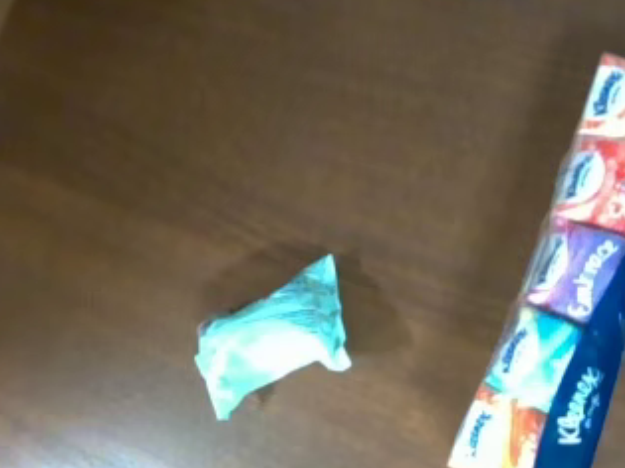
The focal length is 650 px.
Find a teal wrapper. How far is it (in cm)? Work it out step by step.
Position in the image: (280, 334)
Opposite edges: (199, 369), (340, 310)
Size in pixels = √((340 − 199)² + (369 − 310)²) = 153 px
Actual size ≈ 10.8 cm
Distance = focal length × actual size / size in pixels = 650 × 10.8 / 153 = 45.9 cm
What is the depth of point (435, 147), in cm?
46.7
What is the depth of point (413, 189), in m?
0.47
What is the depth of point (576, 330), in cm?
35.9
